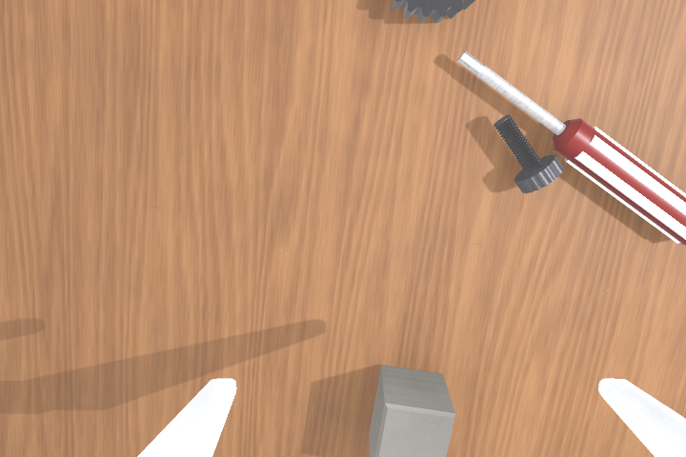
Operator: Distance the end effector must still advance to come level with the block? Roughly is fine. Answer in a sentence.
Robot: Moving straight along its axis, the tool tip reaches the level of the block after 59 mm.
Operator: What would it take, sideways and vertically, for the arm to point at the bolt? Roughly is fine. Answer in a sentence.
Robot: The gripper is lined up with the bolt once it moves 58 mm to the right and 55 mm up.
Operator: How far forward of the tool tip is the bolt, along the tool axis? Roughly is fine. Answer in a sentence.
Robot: For the fingertips to be even with the bolt, the arm must advance 80 mm.
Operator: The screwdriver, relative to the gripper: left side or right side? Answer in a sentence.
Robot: To grasp the screwdriver, the jaws have to slide right.
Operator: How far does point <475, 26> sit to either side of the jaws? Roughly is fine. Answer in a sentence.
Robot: The sideways correction needed to align the end effector with point <475, 26> is 34 mm to the right.
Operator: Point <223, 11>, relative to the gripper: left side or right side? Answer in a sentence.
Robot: To reach point <223, 11>, the hand has to go left.
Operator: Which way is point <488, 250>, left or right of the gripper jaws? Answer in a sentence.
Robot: Relative to the end effector, point <488, 250> falls on the right.
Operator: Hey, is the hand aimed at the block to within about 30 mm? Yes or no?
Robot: no
